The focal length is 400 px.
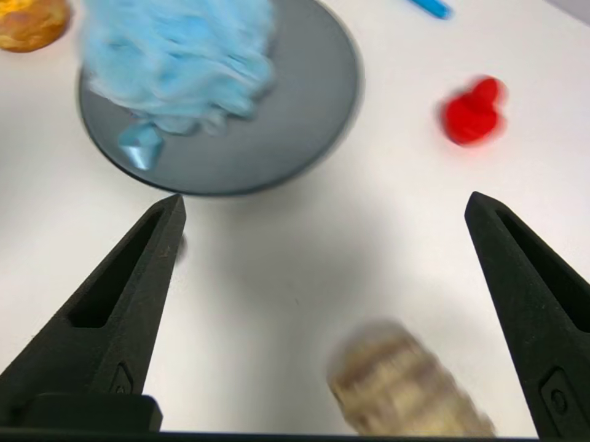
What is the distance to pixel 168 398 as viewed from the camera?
246 millimetres

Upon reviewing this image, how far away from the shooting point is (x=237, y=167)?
0.311 m

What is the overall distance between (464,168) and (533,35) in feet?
0.639

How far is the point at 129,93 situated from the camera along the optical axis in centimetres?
27.4

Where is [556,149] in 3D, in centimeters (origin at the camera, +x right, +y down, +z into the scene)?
(23.0, -6.3, 35.4)

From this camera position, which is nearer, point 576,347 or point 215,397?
point 576,347

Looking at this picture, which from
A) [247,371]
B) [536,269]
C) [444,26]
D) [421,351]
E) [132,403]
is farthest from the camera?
[444,26]

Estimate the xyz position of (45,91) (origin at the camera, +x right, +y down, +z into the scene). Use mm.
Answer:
(-215, -112, 341)

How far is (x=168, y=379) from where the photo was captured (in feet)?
0.822

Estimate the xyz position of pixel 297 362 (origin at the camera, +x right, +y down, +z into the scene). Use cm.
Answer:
(0.2, 9.4, 26.3)

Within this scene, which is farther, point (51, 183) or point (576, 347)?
point (51, 183)

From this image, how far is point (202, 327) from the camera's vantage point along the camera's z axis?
26.7 cm

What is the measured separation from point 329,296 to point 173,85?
0.589ft

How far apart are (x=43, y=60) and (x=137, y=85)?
157mm

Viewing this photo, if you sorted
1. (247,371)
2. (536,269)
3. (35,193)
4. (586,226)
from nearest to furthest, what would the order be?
(536,269) → (247,371) → (35,193) → (586,226)

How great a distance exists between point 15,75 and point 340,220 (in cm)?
31.0

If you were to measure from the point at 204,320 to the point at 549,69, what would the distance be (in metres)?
0.400

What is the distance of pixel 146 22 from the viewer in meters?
0.256

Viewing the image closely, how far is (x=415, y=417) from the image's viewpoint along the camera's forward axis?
216mm

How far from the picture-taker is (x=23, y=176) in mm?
303

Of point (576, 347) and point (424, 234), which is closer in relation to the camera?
point (576, 347)

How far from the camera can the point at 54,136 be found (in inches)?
12.66

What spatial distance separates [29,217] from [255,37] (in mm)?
209
